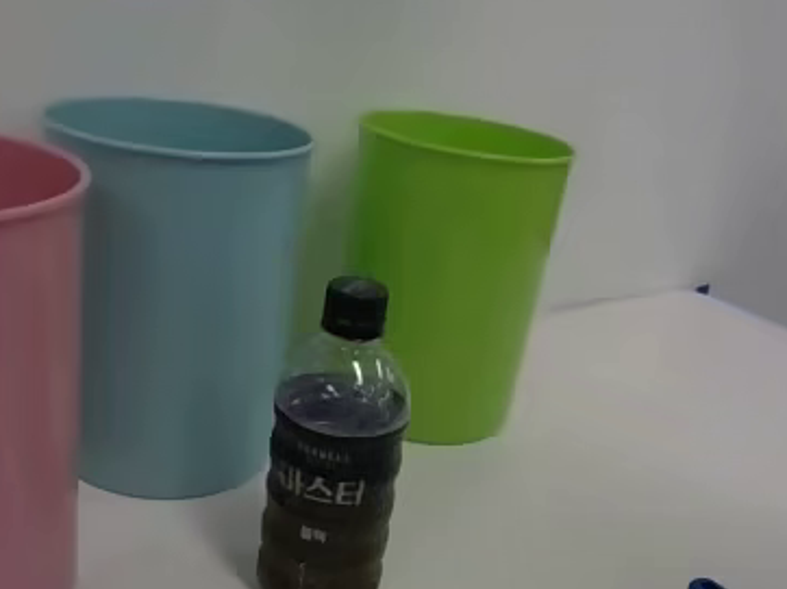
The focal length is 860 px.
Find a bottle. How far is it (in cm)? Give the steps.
Pixel: (333, 459)
Edge pixels: (269, 443), (401, 457)
Size in the image = √((401 - 269)² + (457 - 443)²) = 133 px
Actual size ≈ 6.7 cm
Depth = focal length × actual size / size in the image = 860 × 6.7 / 133 = 43.3 cm
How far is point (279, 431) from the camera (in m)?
0.42
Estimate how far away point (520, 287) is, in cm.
62.8
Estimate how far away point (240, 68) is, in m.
0.61
